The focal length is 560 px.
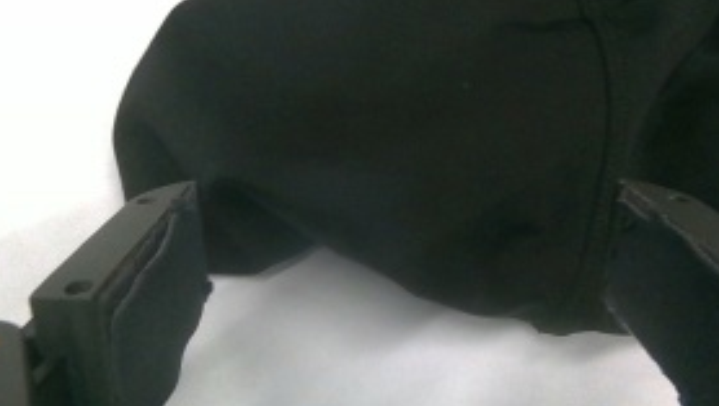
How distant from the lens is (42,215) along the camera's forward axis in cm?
12.8

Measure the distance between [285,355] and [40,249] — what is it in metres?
0.060

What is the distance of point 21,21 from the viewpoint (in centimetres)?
14.9

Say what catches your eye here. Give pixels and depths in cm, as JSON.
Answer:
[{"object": "garment", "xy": [474, 76], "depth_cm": 16.1}]

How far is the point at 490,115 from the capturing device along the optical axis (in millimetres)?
153

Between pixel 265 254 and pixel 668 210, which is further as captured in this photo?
pixel 265 254

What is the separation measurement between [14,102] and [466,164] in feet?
0.377

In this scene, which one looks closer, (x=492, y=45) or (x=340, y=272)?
(x=340, y=272)

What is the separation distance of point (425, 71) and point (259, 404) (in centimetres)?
9.8

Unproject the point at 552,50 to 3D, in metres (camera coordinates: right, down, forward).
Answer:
(0.059, -0.047, 0.170)

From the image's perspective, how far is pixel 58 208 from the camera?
130 mm

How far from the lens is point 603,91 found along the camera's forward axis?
0.164 metres

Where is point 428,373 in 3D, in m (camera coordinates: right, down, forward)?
(0.015, 0.038, 0.128)

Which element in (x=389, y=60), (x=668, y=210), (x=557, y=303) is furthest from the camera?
(x=389, y=60)

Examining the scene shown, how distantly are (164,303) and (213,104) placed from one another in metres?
0.061

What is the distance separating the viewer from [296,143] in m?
0.127

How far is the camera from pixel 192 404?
0.384 feet

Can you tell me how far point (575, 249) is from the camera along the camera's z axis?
125 millimetres
